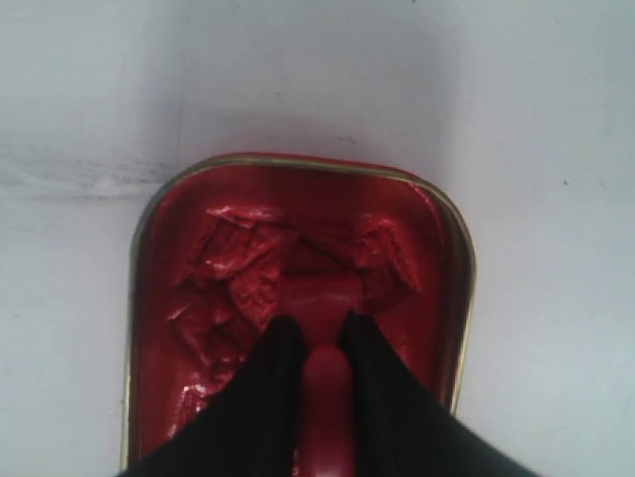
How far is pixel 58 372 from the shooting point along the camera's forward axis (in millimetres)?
141

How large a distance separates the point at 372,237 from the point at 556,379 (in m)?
0.07

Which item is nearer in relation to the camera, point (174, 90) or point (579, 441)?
point (174, 90)

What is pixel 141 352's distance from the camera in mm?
135

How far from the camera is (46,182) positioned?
13.0cm

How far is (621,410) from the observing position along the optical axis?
0.16m

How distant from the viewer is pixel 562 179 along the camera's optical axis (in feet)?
0.47

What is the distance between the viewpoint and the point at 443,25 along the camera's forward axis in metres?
0.13

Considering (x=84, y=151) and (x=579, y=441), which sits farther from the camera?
(x=579, y=441)

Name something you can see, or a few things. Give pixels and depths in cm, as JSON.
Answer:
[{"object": "red ink tin", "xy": [183, 252], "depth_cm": 13.0}, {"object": "red stamp", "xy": [325, 389], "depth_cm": 10.4}]

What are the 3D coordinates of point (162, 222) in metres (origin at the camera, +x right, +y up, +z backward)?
(-0.040, 0.004, -0.129)

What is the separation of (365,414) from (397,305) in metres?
0.06

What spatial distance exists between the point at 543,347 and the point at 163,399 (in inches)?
4.36

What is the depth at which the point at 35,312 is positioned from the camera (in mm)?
137

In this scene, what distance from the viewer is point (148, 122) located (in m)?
0.13

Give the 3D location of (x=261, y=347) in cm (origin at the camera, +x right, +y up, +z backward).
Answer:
(-1.1, -2.1, -9.9)

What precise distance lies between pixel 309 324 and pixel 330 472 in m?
0.03
